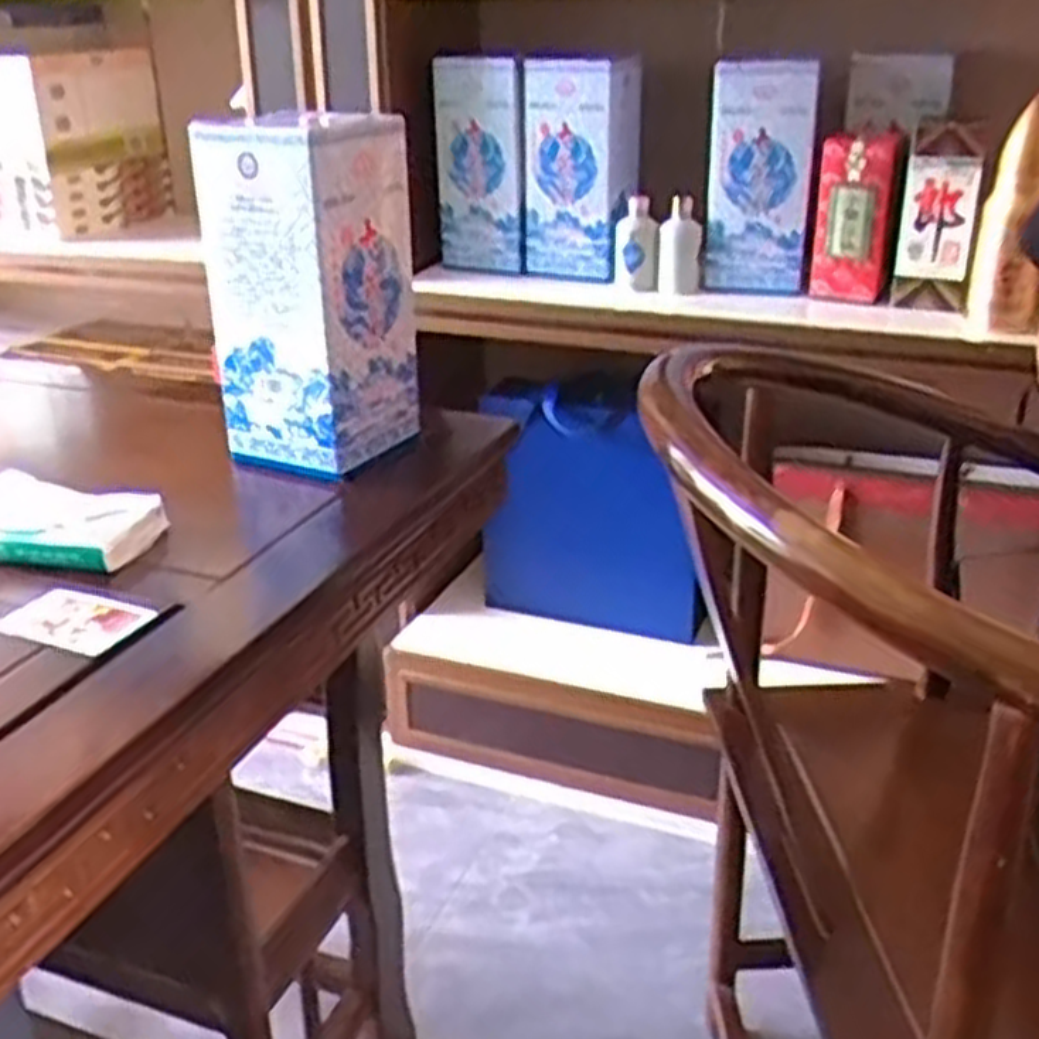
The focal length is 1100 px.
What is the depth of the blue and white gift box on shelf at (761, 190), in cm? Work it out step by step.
Edge pixels: (768, 59), (754, 294)
Physical span ≈ 30.7 cm
Span in the image = √((768 − 754)² + (294 − 59)²) = 235 px
Distance from the camera = focal length × physical span ÷ span in the image = 1100 × 30.7 ÷ 235 = 143.7 cm
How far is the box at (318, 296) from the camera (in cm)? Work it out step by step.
Edge pixels: (295, 113), (315, 476)
Physical span ≈ 31.0 cm
Span in the image = √((315 − 295)² + (476 − 113)²) = 364 px
Distance from the camera = focal length × physical span ÷ span in the image = 1100 × 31.0 ÷ 364 = 93.7 cm
